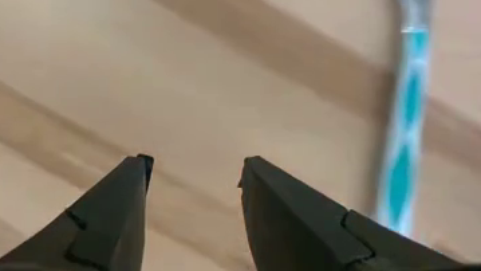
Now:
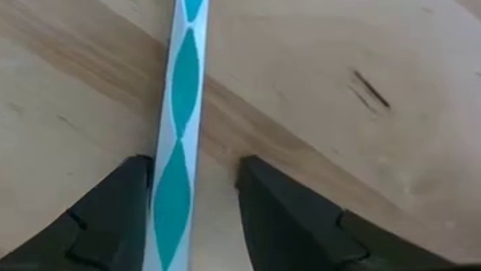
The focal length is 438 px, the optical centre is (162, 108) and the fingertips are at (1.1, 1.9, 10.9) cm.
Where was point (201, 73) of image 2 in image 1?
[424, 93]
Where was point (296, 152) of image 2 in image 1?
out of view
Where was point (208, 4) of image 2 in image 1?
[429, 48]
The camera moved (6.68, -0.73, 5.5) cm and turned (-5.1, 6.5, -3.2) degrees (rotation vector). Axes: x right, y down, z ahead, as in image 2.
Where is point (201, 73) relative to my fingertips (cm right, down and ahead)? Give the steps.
Match in image 1: (424, 93)
Lens distortion: small
Corrected for the turn = (424, 93) rotated by (5.1, -6.5, 3.2) degrees = (363, 68)
Parallax in x = 363 − 201 = 162 px
Pixels from centre = 363 − 162 = 201 px
Depth = (focal length × move right − pixels from centre × move ahead) / parallax = (438 × 6.68 − 201 × 5.5) / 162 = (2925.84 − 1105.5) / 162 = 1820.34 / 162 = 11.2 cm
Right of the camera = (x − centre x) × depth / focal length = (201 − 162) × 11.2 / 438 = 1.0 cm
Down from the camera = (y − centre y) × depth / focal length = (73 − 108) × 11.2 / 438 = -0.9 cm
From the fingertips = (right, down, depth) − fingertips = (1.0, -0.9, 11.2) − (1.1, 1.9, 10.9) = (-0.1, -2.8, 0.3) cm
Is that point where the fingertips would close? no
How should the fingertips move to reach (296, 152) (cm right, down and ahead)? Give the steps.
Match in image 1: out of view, so can't triangulate
Depth ≈ 11.6 cm
Right of the camera = (x − centre x) × depth / focal length = (296 − 162) × 11.6 / 438 = 3.5 cm
Down from the camera = (y − centre y) × depth / focal length = (152 − 108) × 11.6 / 438 = 1.2 cm
From the fingertips = (right, down, depth) − fingertips = (3.5, 1.2, 11.6) − (1.1, 1.9, 10.9) = (2.4, -0.7, 0.7) cm
Is that point where the fingertips would close? maybe
